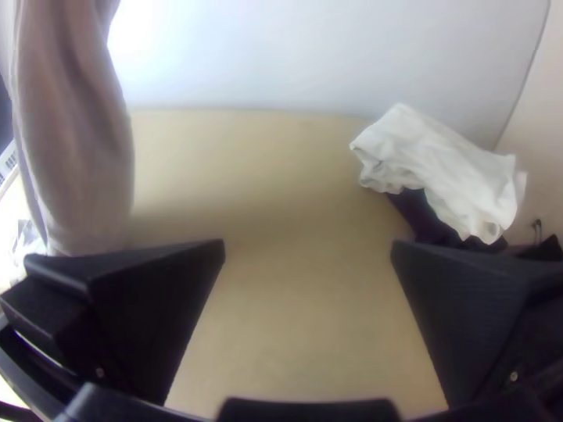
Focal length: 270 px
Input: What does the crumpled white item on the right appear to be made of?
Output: Soft fabric
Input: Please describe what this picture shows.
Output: Two black gripper fingers extend over a tan surface, with a crumpled white cloth lying on dark material to the right, a hanging greyish fabric to the left, and a pale wall behind.
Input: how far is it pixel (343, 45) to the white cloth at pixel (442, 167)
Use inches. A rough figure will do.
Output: 16 in
